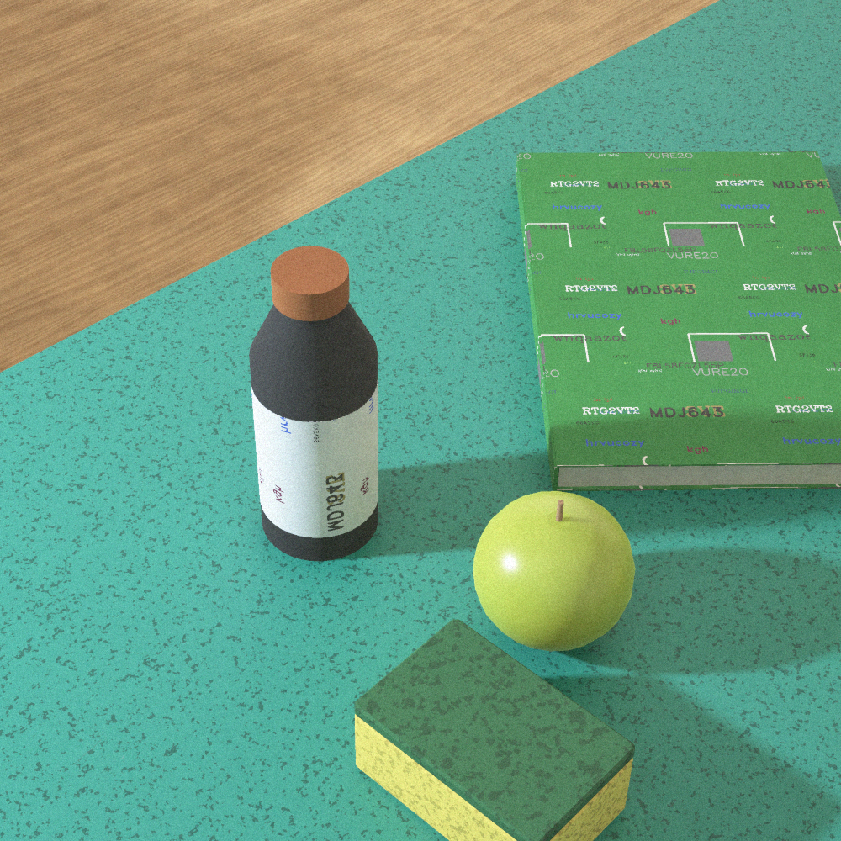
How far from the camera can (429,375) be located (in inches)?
31.35

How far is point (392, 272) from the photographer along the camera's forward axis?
854 millimetres

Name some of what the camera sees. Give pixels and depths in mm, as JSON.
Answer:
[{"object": "book", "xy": [684, 318], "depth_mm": 804}]

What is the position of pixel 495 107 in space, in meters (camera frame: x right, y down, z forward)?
(0.102, -0.425, 2.238)

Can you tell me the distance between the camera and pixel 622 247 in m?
0.845

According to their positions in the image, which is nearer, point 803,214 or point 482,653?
point 482,653

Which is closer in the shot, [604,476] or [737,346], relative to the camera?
[604,476]

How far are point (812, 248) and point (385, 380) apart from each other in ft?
0.770

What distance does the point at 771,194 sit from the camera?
88.0 cm

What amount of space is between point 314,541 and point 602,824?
175 millimetres

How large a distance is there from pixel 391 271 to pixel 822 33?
0.362m

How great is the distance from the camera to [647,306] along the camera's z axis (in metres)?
0.811

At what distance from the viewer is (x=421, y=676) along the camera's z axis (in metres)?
0.615

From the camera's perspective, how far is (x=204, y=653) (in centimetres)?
67.1

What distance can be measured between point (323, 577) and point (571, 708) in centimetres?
14.2

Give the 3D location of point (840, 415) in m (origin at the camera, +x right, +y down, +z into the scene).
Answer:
(0.192, -0.002, 0.755)

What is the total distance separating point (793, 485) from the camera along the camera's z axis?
0.744 metres
